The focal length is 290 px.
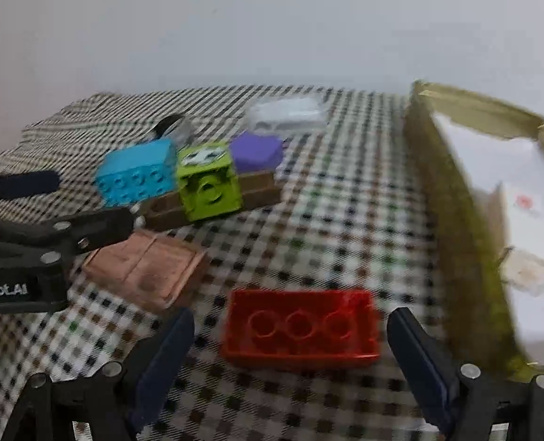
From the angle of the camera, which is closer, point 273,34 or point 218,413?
point 218,413

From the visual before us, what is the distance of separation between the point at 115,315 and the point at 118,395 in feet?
0.27

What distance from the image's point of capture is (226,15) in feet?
0.99

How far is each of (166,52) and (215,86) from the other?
95 millimetres

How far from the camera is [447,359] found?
0.07 m

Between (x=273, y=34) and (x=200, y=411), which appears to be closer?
(x=200, y=411)

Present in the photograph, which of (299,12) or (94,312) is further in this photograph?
(299,12)

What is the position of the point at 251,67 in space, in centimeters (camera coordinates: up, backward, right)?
(20.7, -35.1, -3.0)

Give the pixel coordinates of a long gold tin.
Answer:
(464, 209)

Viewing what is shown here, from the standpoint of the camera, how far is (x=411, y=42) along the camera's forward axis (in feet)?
0.90

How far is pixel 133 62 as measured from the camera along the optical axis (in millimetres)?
368

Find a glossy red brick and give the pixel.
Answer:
[300,332]

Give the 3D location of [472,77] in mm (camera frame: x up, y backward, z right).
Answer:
(190, -274, 255)

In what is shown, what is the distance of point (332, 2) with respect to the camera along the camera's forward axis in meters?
0.27

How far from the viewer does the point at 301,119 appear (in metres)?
0.25

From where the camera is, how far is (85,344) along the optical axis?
0.12 metres

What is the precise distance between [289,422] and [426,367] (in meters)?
0.06

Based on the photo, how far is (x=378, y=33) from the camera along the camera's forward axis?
279mm

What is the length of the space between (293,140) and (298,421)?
21.5 cm
